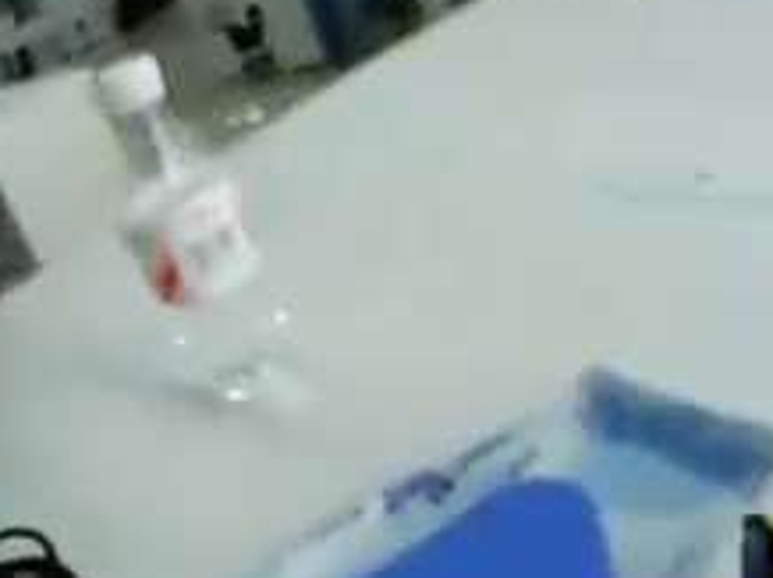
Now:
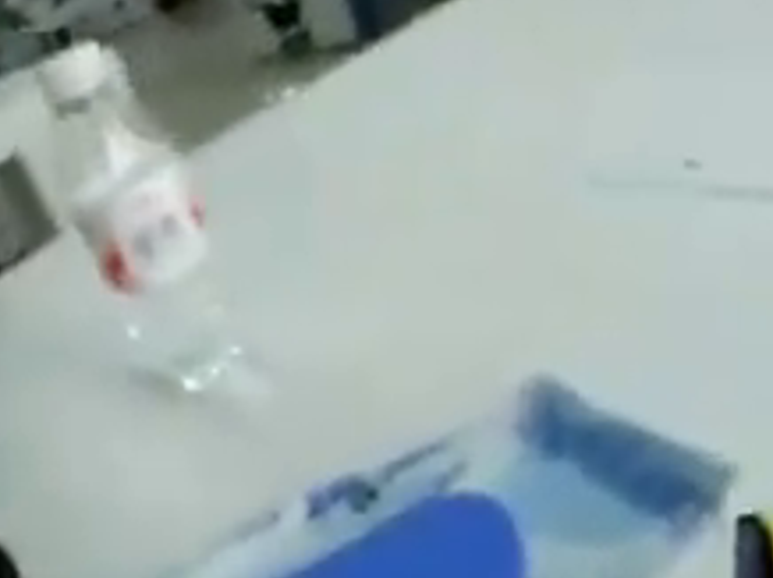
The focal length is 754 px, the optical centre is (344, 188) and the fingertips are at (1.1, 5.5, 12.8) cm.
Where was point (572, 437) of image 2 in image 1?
[634, 422]
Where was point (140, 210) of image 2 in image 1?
[196, 223]
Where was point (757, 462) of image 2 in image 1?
out of view
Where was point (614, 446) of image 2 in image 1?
[676, 427]
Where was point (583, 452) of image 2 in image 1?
[646, 434]
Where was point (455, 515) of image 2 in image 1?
[533, 499]
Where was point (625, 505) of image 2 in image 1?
[693, 478]
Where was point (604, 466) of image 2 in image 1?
[669, 445]
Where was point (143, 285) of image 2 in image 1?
[196, 297]
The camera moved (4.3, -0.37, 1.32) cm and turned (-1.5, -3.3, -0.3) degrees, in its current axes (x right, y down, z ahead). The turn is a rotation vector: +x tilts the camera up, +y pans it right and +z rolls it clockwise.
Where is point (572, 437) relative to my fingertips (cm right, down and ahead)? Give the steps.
Same point in image 1: (634, 422)
Lens distortion: too large to triangulate
Depth by eye ≈ 23.7 cm
Right of the camera ≈ 7.7 cm
Down from the camera ≈ 8.4 cm
Offset = (right, down, depth) - fingertips = (7.7, 8.4, 23.7) - (1.1, 5.5, 12.8) = (6.6, 2.9, 10.9) cm
Would the fingertips close on that exact spot? no
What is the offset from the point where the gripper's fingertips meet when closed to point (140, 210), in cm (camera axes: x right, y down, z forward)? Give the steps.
Same point in image 1: (196, 223)
Lens distortion: small
Corrected for the turn = (196, 223) rotated by (1.5, 3.3, 0.3) degrees = (241, 202)
Parallax in x = 241 - 140 = 101 px
Pixels from centre = 241 - 344 = -103 px
Depth = (focal length · move right - pixels from centre · move ahead) / parallax = (754 · 4.3 - (-103) · 1.32) / 101 = (3242.2 - (-135.96)) / 101 = 3378.16 / 101 = 33.4 cm
Right of the camera ≈ -9.3 cm
Down from the camera ≈ 1.0 cm
Offset = (right, down, depth) - fingertips = (-9.3, 1.0, 33.4) - (1.1, 5.5, 12.8) = (-10.4, -4.5, 20.6) cm
Would the fingertips close on that exact spot? no
